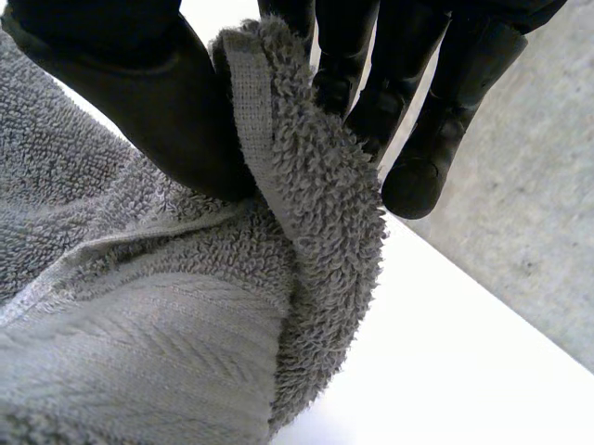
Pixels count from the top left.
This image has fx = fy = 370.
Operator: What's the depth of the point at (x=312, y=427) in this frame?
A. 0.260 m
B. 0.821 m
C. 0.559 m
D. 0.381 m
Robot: D. 0.381 m
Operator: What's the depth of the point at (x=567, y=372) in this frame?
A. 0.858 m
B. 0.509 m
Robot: B. 0.509 m
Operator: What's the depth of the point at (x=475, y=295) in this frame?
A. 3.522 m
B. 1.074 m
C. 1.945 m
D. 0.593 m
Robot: D. 0.593 m
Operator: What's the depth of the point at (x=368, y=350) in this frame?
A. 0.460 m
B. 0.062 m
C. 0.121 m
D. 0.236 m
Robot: A. 0.460 m
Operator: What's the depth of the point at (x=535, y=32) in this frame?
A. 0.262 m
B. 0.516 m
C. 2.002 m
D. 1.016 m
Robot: B. 0.516 m
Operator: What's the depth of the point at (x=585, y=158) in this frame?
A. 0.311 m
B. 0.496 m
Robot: B. 0.496 m
